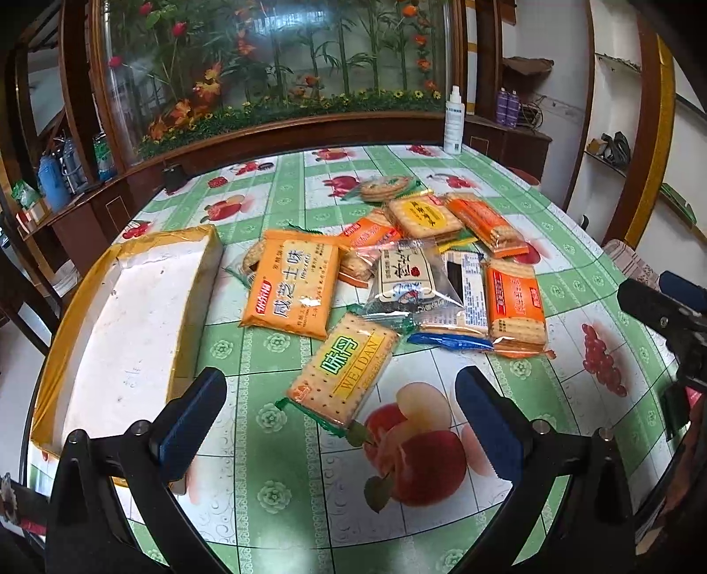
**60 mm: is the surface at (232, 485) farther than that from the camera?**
yes

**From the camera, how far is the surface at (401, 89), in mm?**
Close to 1083 mm.

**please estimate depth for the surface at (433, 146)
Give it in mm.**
That's 602 mm.

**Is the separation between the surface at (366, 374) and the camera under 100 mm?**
no

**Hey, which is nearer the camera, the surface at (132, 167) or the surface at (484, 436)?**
The surface at (484, 436), I think.

